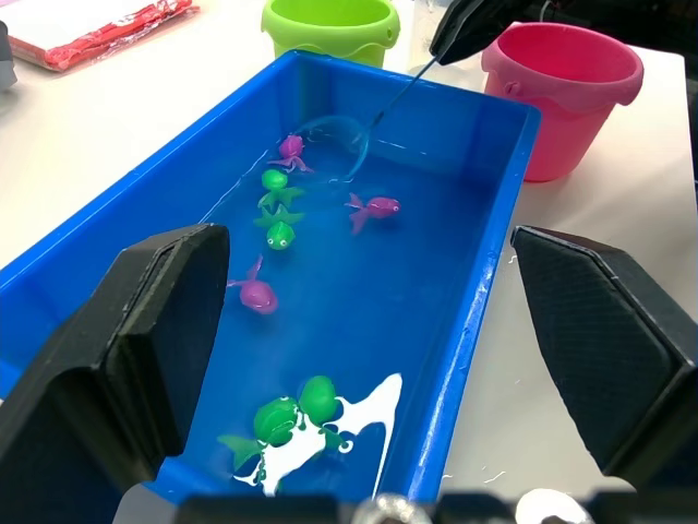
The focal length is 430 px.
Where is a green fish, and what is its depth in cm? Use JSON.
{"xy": [279, 235], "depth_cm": 27.0}
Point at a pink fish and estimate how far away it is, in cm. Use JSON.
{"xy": [257, 295], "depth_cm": 23.9}
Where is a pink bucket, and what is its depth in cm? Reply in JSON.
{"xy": [575, 92], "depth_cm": 27.9}
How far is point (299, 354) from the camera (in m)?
0.222
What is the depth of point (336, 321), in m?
0.236
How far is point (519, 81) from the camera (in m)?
0.288
